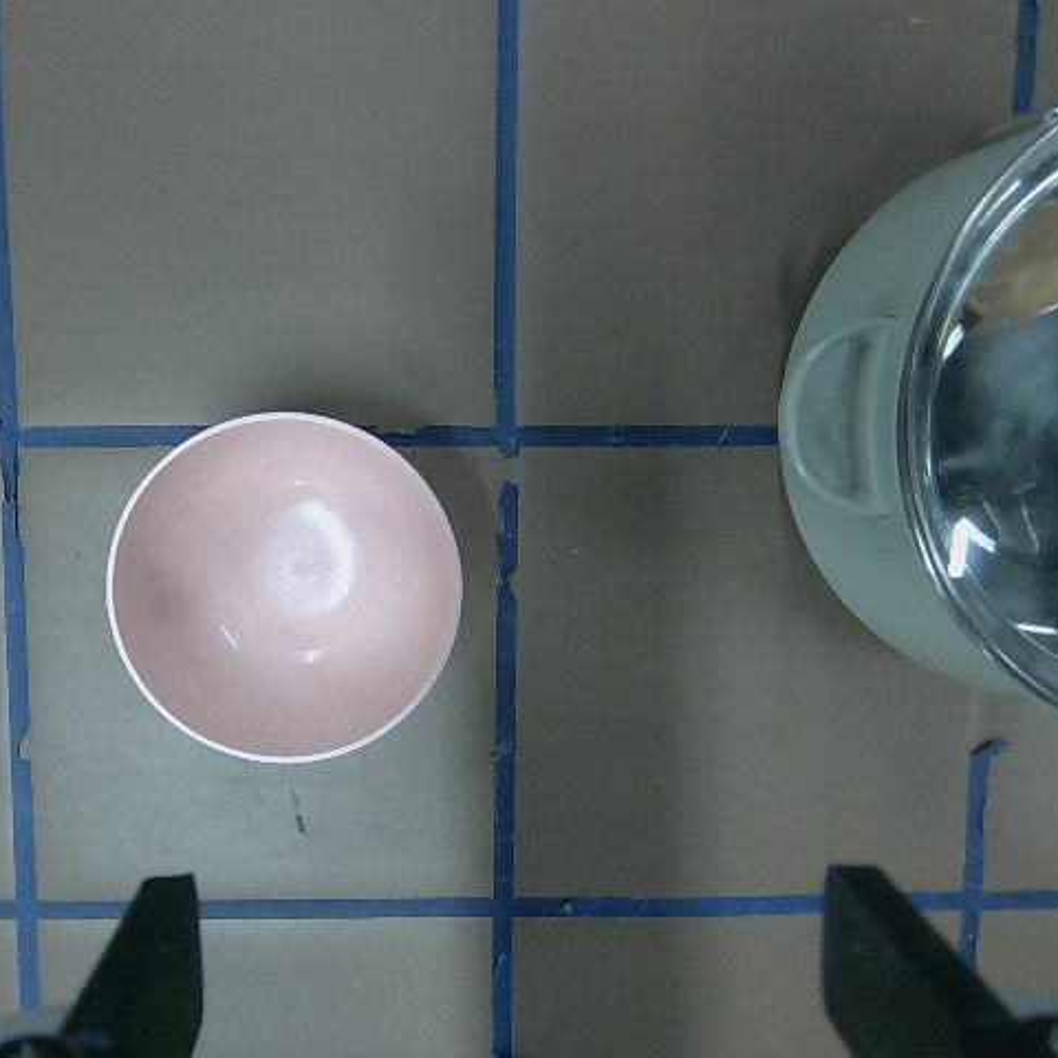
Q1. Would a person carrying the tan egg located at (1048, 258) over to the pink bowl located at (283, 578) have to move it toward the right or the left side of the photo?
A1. left

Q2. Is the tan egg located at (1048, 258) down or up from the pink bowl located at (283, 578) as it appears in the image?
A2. up

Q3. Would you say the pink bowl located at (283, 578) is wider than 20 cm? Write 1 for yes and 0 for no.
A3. 0

